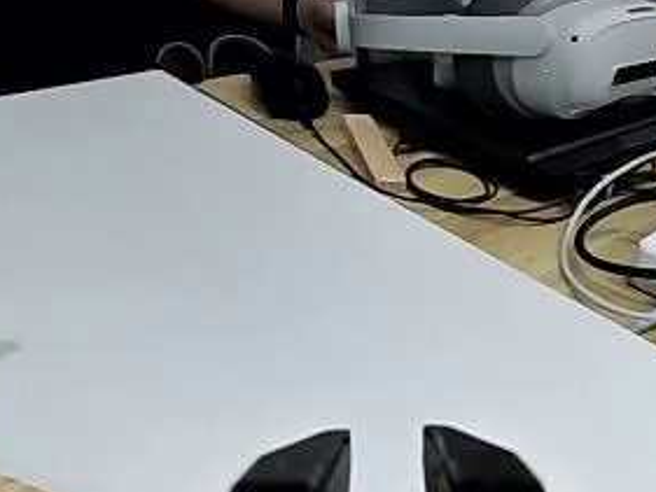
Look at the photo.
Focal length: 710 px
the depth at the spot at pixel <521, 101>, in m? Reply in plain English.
The spot at pixel <521, 101> appears at a camera distance of 0.57 m.
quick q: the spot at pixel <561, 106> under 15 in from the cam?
no
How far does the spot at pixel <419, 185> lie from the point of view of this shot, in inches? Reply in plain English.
The camera is separated from the spot at pixel <419, 185> by 22 in.
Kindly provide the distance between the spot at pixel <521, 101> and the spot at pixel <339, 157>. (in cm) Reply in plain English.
Taking depth into account, the spot at pixel <521, 101> and the spot at pixel <339, 157> are 15 cm apart.
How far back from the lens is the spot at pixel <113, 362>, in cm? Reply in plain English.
In camera coordinates, the spot at pixel <113, 362> has a depth of 35 cm.
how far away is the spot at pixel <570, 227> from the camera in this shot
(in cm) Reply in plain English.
The spot at pixel <570, 227> is at a depth of 49 cm.
